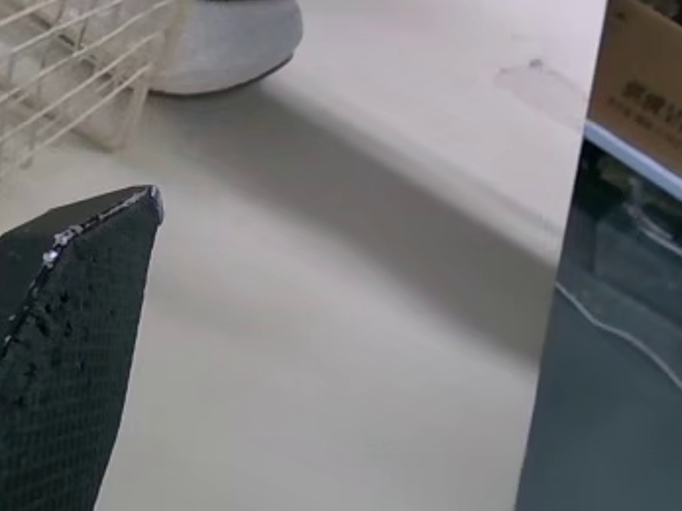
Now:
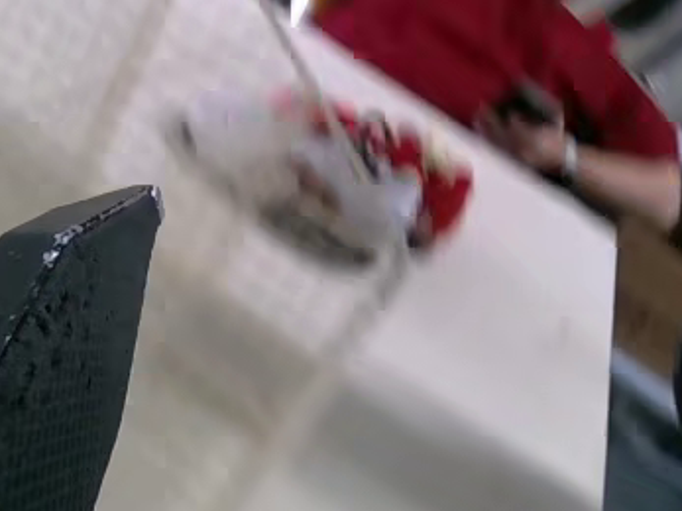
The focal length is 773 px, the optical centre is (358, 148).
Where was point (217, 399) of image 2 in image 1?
[58, 114]
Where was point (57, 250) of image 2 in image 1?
on the gripper
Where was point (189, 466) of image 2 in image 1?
[4, 183]
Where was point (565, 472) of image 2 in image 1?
[524, 203]
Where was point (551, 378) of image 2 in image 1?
[518, 109]
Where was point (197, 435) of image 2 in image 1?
[23, 150]
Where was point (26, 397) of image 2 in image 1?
on the gripper
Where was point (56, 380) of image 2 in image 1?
on the gripper
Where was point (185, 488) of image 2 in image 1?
out of view
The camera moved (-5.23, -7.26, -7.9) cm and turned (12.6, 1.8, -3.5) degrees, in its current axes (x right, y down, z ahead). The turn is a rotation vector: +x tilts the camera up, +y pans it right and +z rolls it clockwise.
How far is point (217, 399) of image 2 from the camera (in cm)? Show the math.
Same point in image 1: (58, 114)
Lens distortion: small
Without the rotation = (58, 114) rotated by (-12.6, -1.8, 3.5) degrees = (23, 266)
Disparity in x = 23 - 217 = -194 px
Pixels from centre = 23 - 358 = -335 px
Depth = (focal length * move right - pixels from centre * move ahead) / disparity = (773 * (-5.23) - (-335) * (-7.9)) / (-194) = (-4042.79 - 2646.5) / (-194) = -6689.29 / (-194) = 34.5 cm
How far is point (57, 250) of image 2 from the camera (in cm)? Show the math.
Same point in image 1: it moves with the camera, so can't triangulate
Depth ~ 7.2 cm
